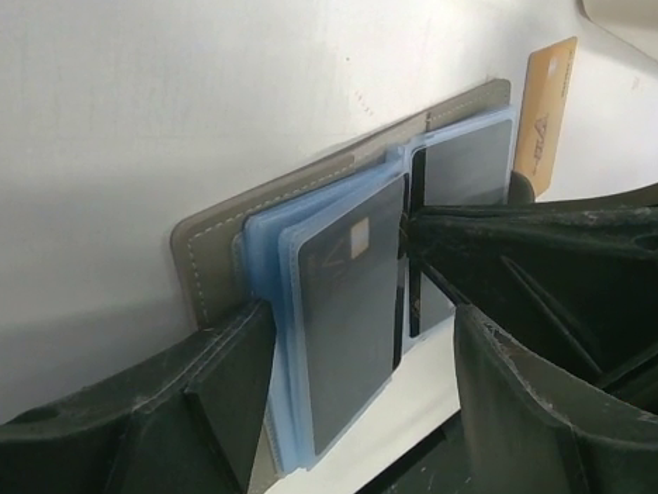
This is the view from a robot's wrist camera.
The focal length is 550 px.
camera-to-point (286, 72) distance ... 14 cm
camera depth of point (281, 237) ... 14 cm
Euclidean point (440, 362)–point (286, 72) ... 19 cm
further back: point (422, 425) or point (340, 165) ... point (422, 425)
